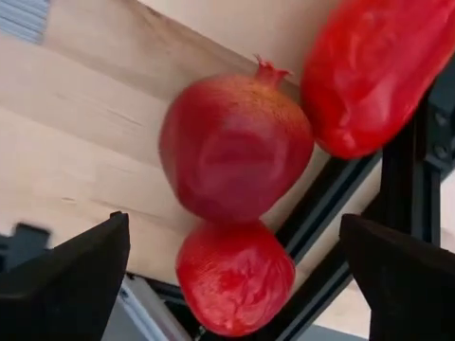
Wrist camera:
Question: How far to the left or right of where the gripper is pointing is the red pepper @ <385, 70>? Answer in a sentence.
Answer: The left/right gap between the gripper fingers and the red pepper @ <385, 70> measures 72 mm right.

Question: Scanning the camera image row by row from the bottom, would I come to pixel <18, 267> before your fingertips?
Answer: Yes.

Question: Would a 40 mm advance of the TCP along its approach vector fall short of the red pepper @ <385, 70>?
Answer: yes

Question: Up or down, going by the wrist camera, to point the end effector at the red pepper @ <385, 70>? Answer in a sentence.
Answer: As shown by the wrist cam, the gripper reaches the red pepper @ <385, 70> in aim by moving up.

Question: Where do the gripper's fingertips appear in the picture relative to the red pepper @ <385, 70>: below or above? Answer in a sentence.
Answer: In the picture, the gripper's fingertips are below the red pepper @ <385, 70>.

